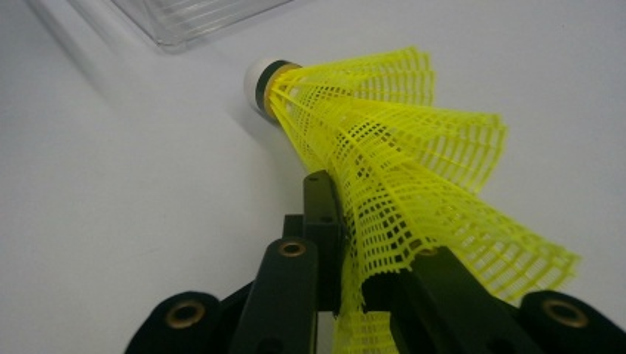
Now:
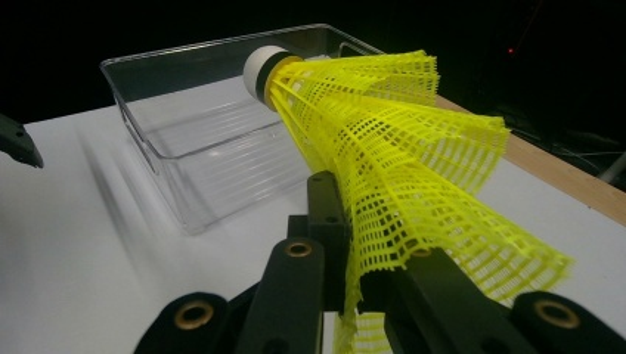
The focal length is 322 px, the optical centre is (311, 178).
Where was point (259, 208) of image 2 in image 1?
[256, 25]
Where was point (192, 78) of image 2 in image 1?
out of view
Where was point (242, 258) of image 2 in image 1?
[243, 75]
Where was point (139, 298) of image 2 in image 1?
[107, 120]
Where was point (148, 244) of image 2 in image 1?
[111, 65]
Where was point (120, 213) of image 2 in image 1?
[67, 34]
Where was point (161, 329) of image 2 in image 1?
on the gripper
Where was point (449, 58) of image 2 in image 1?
out of view
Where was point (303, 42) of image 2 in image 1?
out of view
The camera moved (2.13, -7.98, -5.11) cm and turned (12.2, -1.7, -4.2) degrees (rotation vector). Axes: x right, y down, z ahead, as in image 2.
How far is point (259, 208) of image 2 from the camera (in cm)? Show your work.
Match in image 1: (256, 25)
Lens distortion: small
Corrected for the turn = (256, 25) rotated by (-12.2, 1.7, 4.2) degrees = (278, 100)
Shift in y = 100 - 208 = -108 px
Pixels from centre = 100 - 178 = -78 px
Depth = (focal length · move down - pixels from centre · move ahead) / shift = (322 · (-7.98) - (-78) · (-5.11)) / (-108) = (-2569.56 - 398.58) / (-108) = -2968.14 / (-108) = 27.5 cm
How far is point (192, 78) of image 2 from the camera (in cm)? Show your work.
Match in image 1: out of view, so can't triangulate
Depth ≈ 34.6 cm
